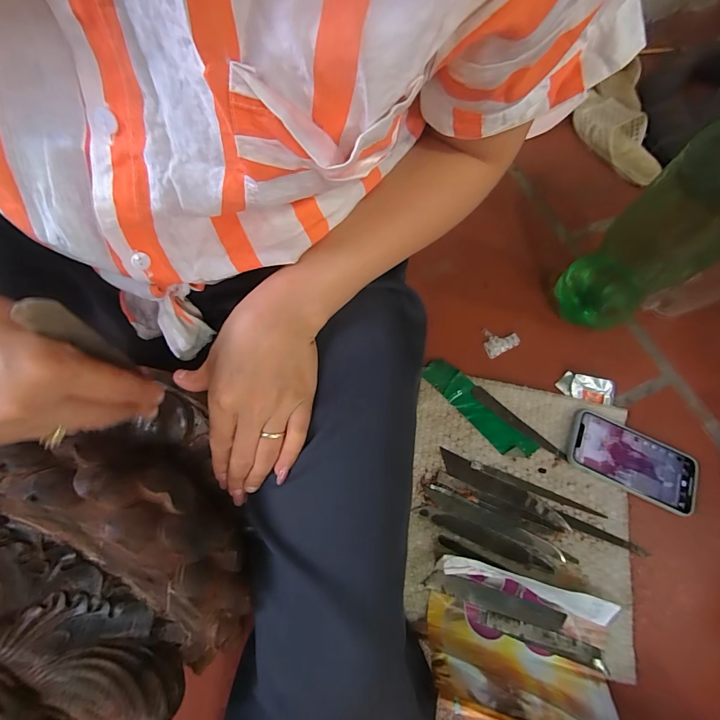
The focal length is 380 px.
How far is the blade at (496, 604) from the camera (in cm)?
41.8
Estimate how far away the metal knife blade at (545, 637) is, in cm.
40.9
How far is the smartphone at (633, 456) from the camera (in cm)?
47.8
